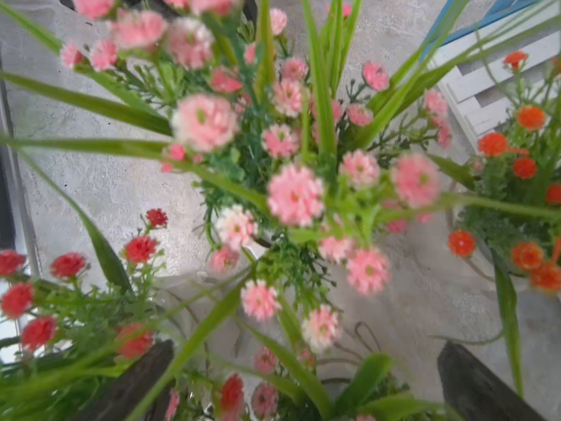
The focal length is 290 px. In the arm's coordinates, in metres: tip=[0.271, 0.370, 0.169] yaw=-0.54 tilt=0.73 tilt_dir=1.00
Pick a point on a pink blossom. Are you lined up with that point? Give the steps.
Pink blossom: pixel (205, 119)
Going straight down, the gripper lands at: (302, 305)
Gap right in the picture ≈ -0.020 m
Gap up in the picture ≈ 0.050 m
Picture right, in the arm's axes = (cos(yaw), sin(yaw)) = (cos(-0.54), sin(-0.54)) = (0.858, -0.514)
Picture up, in the arm's axes = (-sin(yaw), cos(yaw)) = (0.514, 0.858)
Move = gap right · picture right + gap up · picture up = -0.020 · (0.858, -0.514) + 0.050 · (0.514, 0.858) = (0.009, 0.053) m
Goal = tip + move = (0.271, 0.370) + (0.009, 0.053) = (0.280, 0.423) m
Length of the move = √(0.009² + 0.053²) = 0.054 m
Lined up (within 0.02 m)? 0.054 ≥ 0.02, so no
